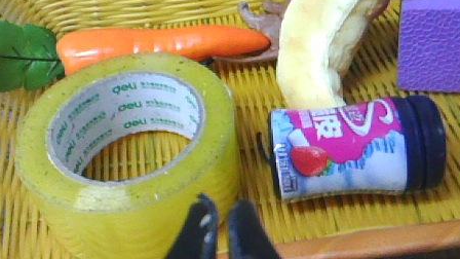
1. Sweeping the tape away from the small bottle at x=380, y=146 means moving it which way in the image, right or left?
left
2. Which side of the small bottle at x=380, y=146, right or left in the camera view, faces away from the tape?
right
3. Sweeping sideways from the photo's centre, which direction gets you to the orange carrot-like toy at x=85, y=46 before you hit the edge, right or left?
left
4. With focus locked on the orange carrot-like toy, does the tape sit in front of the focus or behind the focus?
in front of the focus
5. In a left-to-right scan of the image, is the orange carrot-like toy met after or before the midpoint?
before
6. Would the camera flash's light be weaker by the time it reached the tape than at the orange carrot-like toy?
no
